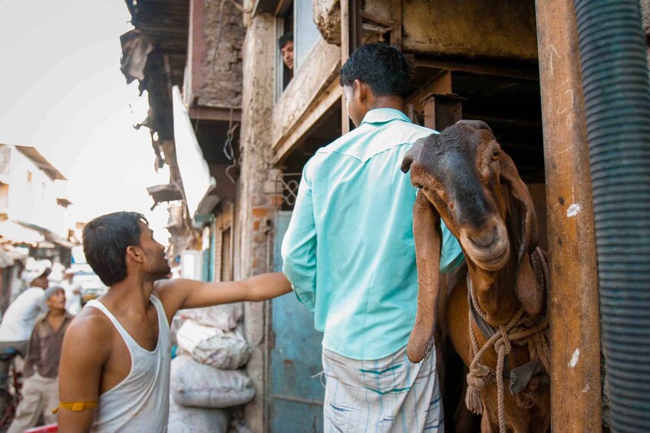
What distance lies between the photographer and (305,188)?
1.83m

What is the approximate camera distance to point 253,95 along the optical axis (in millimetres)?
6301

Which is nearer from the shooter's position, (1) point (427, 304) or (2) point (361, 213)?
(1) point (427, 304)

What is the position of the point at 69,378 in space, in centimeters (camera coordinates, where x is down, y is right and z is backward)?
(65, -102, -186)

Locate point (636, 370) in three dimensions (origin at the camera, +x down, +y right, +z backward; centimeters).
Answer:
(30, 60, -90)

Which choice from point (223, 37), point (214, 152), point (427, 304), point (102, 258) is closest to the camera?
point (427, 304)

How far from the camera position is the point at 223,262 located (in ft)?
37.3

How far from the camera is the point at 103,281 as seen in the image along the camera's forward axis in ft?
7.25

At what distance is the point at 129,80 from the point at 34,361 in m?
6.38

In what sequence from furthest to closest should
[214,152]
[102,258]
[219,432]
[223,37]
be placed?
[214,152] > [223,37] > [219,432] > [102,258]

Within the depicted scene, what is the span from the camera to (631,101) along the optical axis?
95cm

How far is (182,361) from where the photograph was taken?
17.5 ft

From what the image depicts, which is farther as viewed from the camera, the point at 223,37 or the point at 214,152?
the point at 214,152

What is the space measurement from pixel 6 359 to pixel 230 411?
3320mm

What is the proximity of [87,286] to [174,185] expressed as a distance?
12276mm

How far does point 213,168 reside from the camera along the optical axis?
865 centimetres

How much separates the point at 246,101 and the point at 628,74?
20.3 feet

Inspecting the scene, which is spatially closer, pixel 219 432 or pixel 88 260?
pixel 88 260

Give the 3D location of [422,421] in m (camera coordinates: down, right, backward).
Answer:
(0.72, 0.34, -1.62)

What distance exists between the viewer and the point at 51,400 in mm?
5598

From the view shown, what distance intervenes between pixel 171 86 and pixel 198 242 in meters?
8.39

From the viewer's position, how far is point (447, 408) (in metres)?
2.31

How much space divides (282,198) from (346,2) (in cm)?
373
